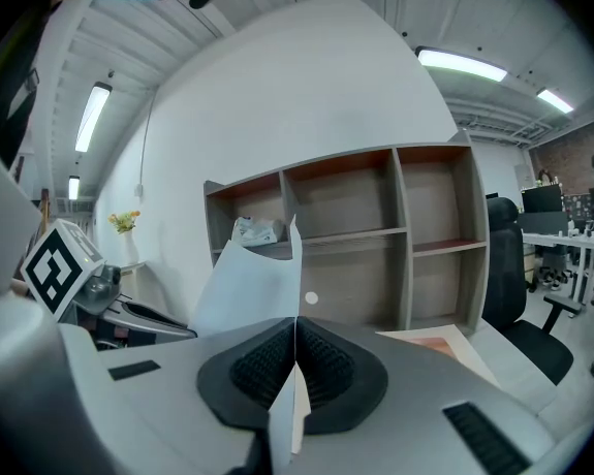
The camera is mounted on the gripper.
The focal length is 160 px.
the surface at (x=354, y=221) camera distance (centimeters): 49.9
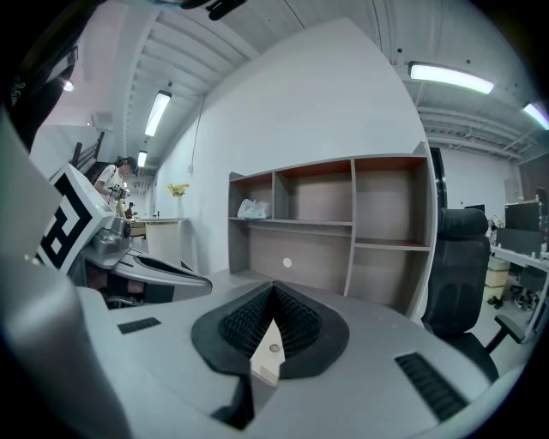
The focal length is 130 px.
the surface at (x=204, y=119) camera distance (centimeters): 126.6
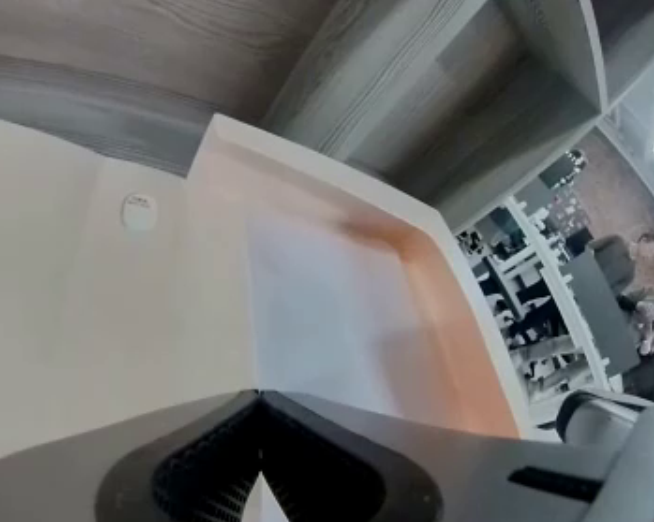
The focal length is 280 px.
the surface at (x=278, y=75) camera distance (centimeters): 25.0
